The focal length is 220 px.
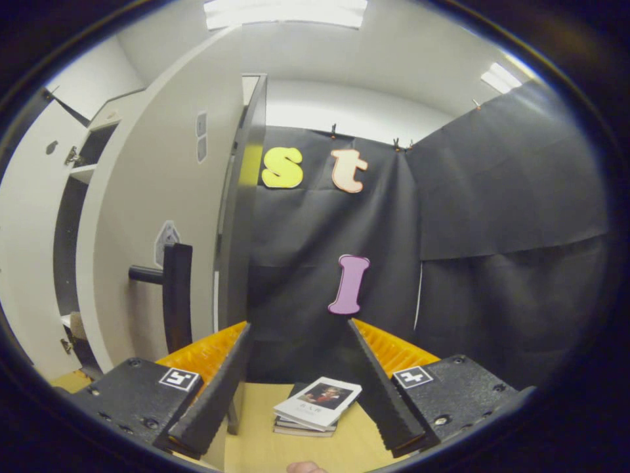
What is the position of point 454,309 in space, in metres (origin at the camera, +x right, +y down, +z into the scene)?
(0.576, 0.321, 0.661)

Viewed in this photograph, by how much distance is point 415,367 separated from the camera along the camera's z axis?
0.232 ft

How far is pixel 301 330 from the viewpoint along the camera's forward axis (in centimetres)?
80.7

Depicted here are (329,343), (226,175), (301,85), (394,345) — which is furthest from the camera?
(301,85)

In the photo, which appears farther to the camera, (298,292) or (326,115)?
(326,115)

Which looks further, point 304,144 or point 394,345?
point 304,144

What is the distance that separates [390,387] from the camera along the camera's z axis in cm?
6.2

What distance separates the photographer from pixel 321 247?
87.3 cm

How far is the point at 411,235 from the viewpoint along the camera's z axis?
35.39 inches

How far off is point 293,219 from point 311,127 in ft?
2.001

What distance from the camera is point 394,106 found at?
115.9cm

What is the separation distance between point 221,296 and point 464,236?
82.3 centimetres

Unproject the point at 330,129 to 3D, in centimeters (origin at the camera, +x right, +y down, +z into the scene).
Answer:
(10.1, -67.1, 101.8)

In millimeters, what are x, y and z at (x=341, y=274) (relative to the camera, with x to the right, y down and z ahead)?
(113, 178, 861)

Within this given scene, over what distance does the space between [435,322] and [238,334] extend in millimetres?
923

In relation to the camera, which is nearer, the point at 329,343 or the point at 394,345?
the point at 394,345

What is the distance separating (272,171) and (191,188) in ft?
2.458

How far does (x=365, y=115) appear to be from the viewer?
108.1 centimetres

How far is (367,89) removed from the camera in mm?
1171

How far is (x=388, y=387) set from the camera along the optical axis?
0.207 feet

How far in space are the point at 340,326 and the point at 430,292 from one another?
43.5 cm

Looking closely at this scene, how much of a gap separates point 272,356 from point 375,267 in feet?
2.100

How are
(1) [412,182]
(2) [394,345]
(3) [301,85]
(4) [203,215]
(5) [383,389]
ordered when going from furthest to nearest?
1. (3) [301,85]
2. (1) [412,182]
3. (4) [203,215]
4. (2) [394,345]
5. (5) [383,389]
